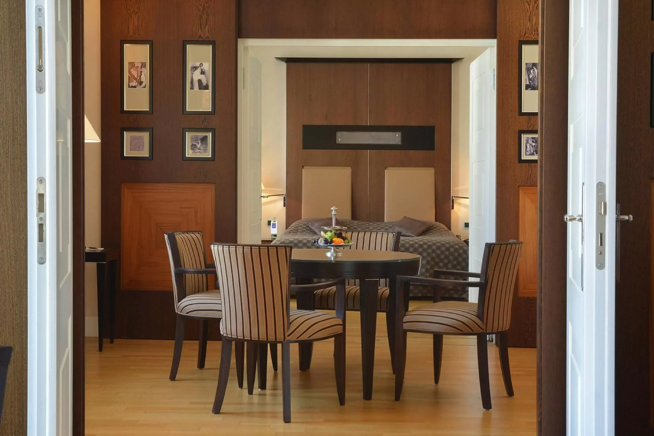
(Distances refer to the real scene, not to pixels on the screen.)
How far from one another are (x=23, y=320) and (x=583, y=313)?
164 cm

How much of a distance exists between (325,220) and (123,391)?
4273mm

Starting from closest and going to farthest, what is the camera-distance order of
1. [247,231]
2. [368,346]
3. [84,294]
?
[84,294], [368,346], [247,231]

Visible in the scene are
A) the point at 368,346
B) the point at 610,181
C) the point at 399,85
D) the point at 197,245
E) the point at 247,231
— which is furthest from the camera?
the point at 399,85

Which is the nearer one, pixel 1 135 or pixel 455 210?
pixel 1 135

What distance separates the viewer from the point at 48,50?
1930 mm

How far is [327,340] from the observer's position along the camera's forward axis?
5.21 meters

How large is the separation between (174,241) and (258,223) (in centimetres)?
175

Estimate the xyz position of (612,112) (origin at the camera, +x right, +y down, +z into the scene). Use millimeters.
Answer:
(787, -290, 1814)

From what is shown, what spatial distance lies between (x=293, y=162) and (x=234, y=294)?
5226 mm

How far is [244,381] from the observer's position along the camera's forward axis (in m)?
3.96

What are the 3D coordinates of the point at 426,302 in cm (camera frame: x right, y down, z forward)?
(105, 89, 695)

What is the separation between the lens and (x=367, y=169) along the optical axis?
820 centimetres

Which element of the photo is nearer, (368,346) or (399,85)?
(368,346)

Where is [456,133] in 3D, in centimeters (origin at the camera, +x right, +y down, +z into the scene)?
(161, -104, 816)

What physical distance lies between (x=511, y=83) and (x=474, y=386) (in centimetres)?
234

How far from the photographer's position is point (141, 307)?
17.0 feet

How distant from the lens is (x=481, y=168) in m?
5.34

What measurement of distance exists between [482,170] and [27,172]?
3987 mm

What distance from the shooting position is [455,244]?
655cm

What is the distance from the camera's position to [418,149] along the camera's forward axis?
8.20 metres

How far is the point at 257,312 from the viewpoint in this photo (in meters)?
3.13

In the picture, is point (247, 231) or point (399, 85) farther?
point (399, 85)
